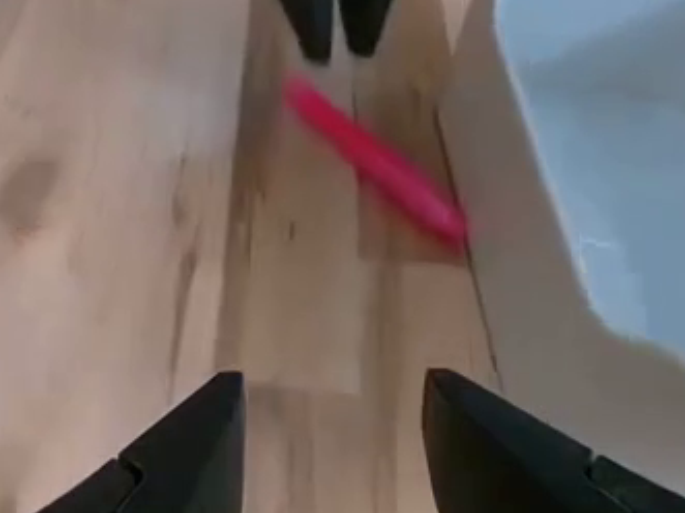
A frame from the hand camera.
Query: What forward distance along the approach axis separates the fingertips from the pink marker (cm)? Leave out the unit.
Result: 14.0
Query: is it lined up with the pink marker within 1 centimeter or not
(yes/no)
Result: No.
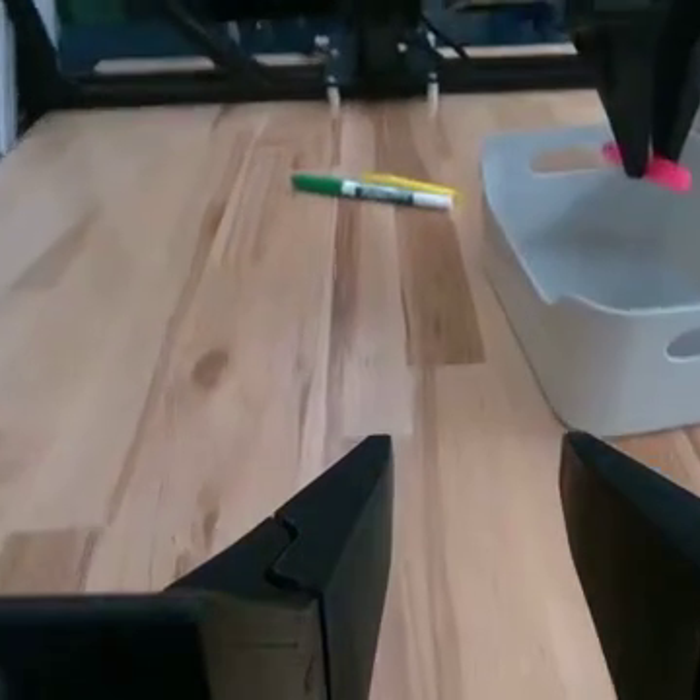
Query: What forward distance along the approach axis separates the fingertips from the green marker at <327, 185> (cm)? Leave out the unit.
Result: 42.4
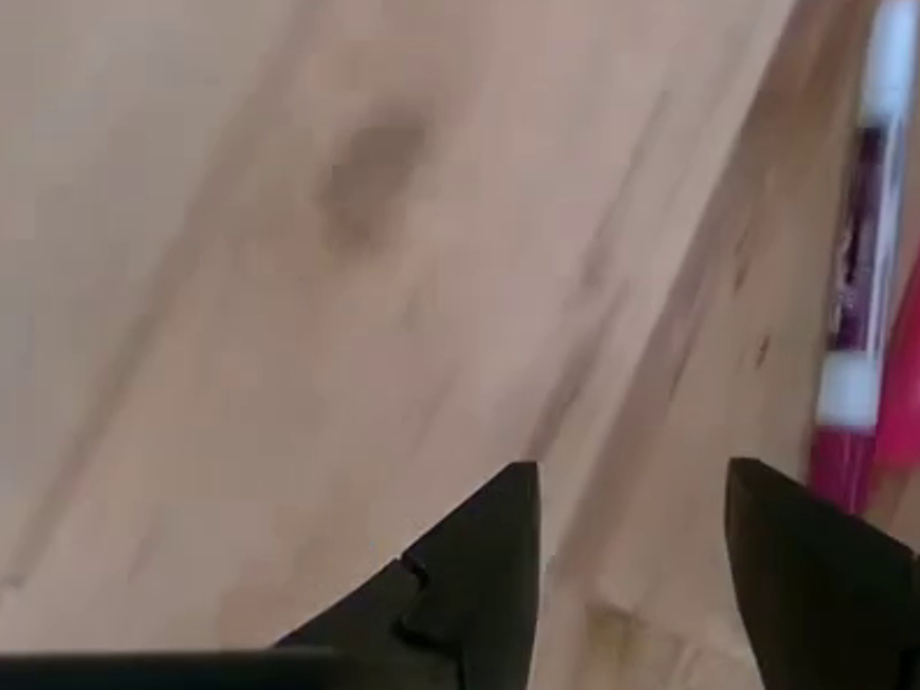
Query: What forward distance along the approach axis separates the fingertips from the pink marker at <846, 410> (cm)? Leave out the unit.
Result: 3.1
